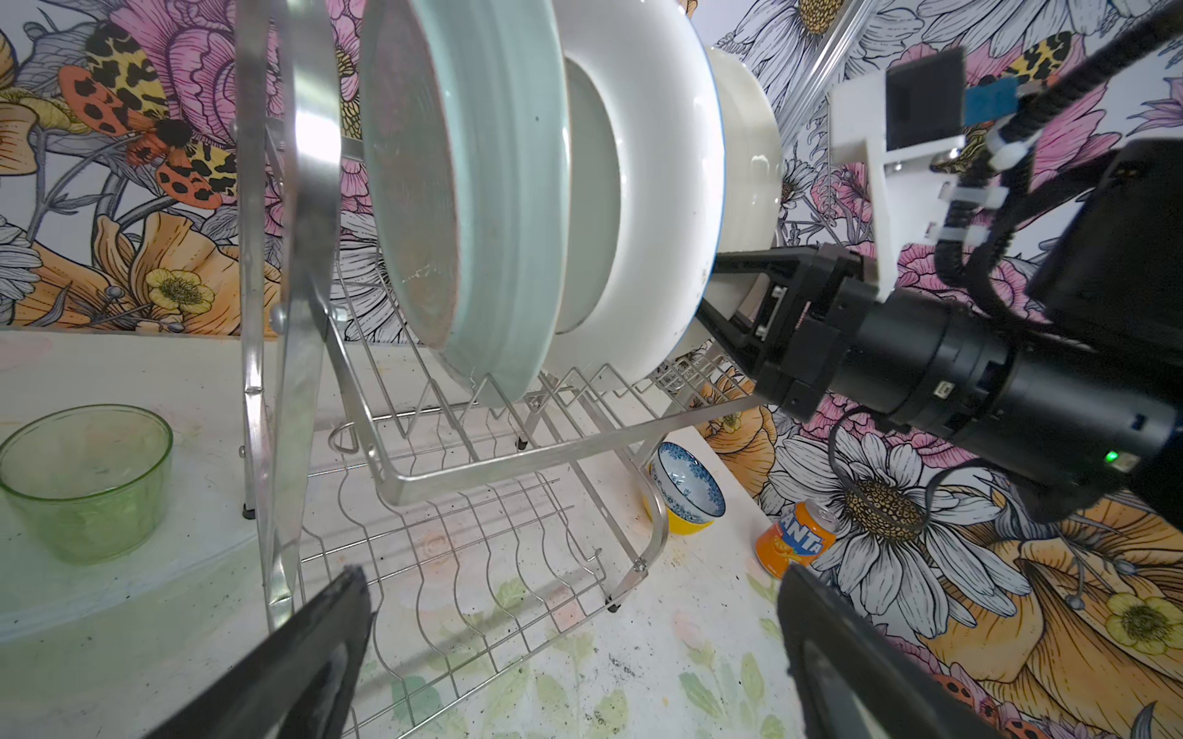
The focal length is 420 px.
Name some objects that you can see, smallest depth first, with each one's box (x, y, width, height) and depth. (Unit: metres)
white plate: [361, 0, 209, 402]; 0.126 m
white plate: [544, 0, 181, 382]; 0.163 m
blue patterned bowl: [651, 442, 75, 91]; 0.622 m

